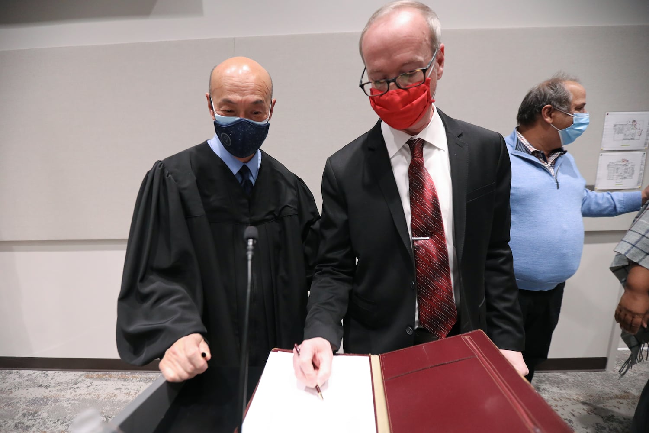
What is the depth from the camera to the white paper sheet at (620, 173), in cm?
231.8
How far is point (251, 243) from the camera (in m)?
0.667
